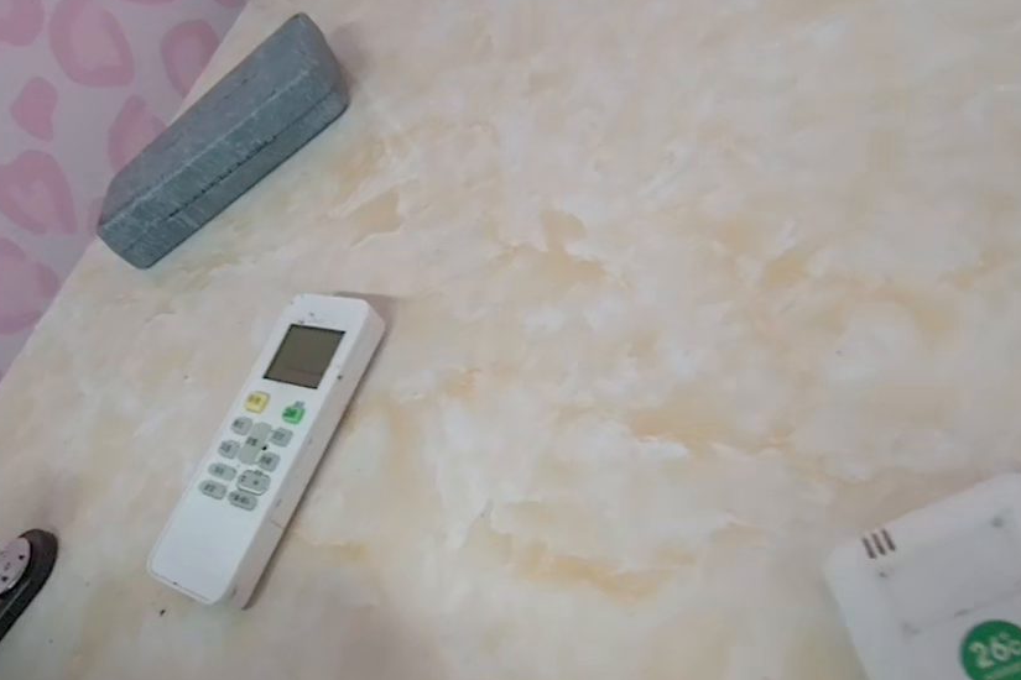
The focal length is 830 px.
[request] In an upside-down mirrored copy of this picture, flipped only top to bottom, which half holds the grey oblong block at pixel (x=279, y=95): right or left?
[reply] left
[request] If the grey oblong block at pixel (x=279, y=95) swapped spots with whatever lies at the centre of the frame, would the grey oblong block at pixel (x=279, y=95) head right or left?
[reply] right
